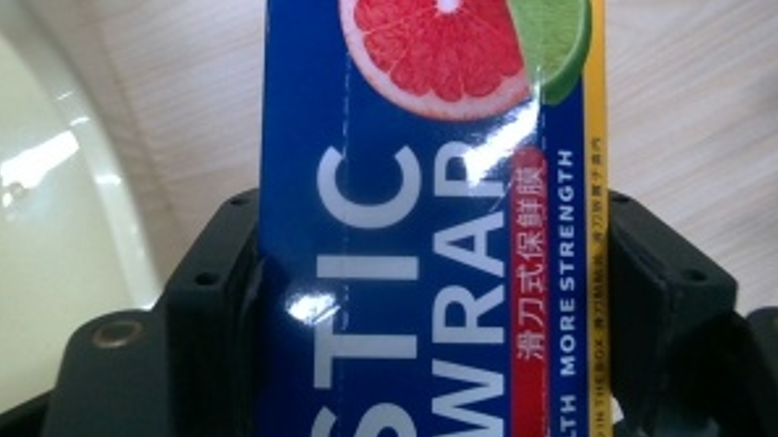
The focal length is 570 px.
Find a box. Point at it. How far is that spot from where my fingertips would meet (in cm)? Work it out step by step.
Where the fingertips would meet: at (418, 229), depth: about 11.4 cm
Box: at (430, 202), depth: about 8.3 cm
Ahead = object depth - fingertip depth = 8.3 - 11.4 = -3.1 cm
Right of the fingertips: about -0.1 cm
Down from the fingertips: about -0.6 cm
Straight-line distance = sqrt(ahead^2 + right^2 + down^2) = sqrt((-3.1)^2 + (-0.1)^2 + (-0.6)^2) = 3.2 cm
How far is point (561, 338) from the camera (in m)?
0.082
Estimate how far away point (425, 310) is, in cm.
8.2
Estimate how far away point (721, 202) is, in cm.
38.7
